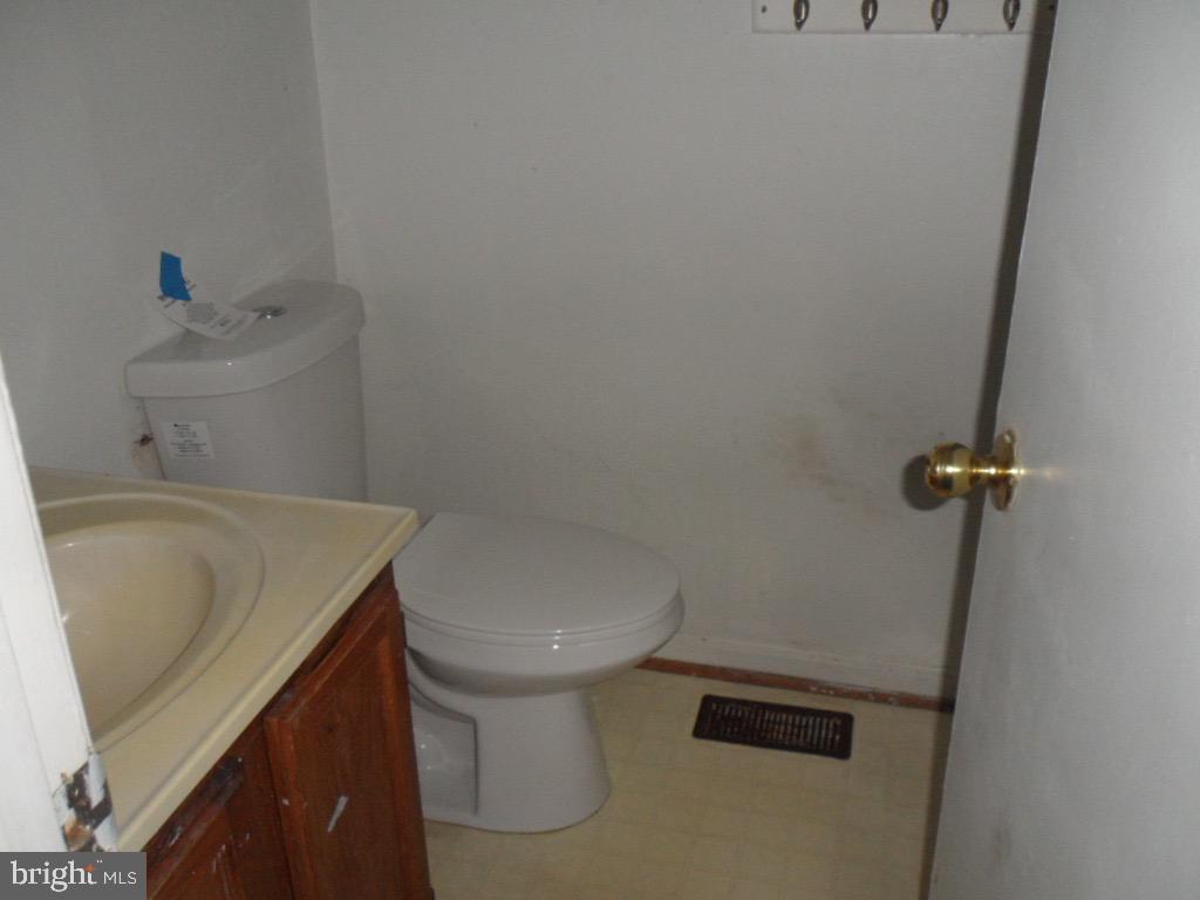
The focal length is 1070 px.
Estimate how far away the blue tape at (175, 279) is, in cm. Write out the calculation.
Edge pixels: (175, 254), (175, 301)
Physical size ≈ 6.3 cm
Apparent size = 301 - 254 = 47 px
Distance from the camera = focal length × physical size / apparent size = 1070 × 6.3 / 47 = 143.4 cm
